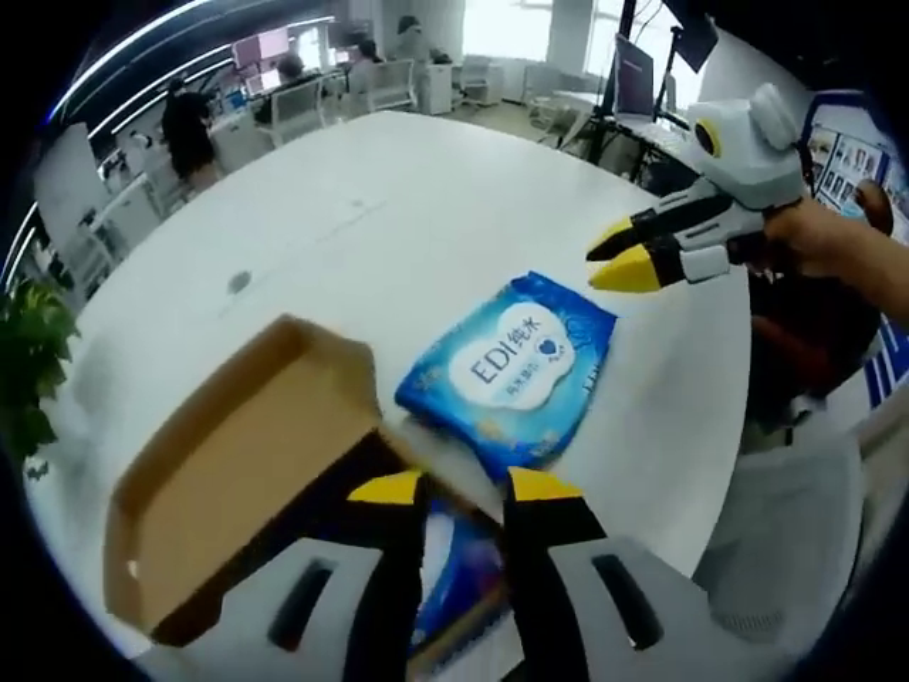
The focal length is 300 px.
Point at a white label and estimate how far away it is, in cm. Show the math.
Pixel: (513, 367)
Edges: (493, 337), (544, 398)
Span in pixels = √((544 − 493)² + (398 − 337)²) = 80 px
Actual span ≈ 6.1 cm
Distance = focal length × actual span ÷ span in pixels = 300 × 6.1 ÷ 80 = 22.9 cm
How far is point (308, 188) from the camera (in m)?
0.453
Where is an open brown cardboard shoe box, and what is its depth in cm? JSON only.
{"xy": [242, 469], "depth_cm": 16.8}
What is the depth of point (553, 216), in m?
0.406
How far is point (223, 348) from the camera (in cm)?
25.5
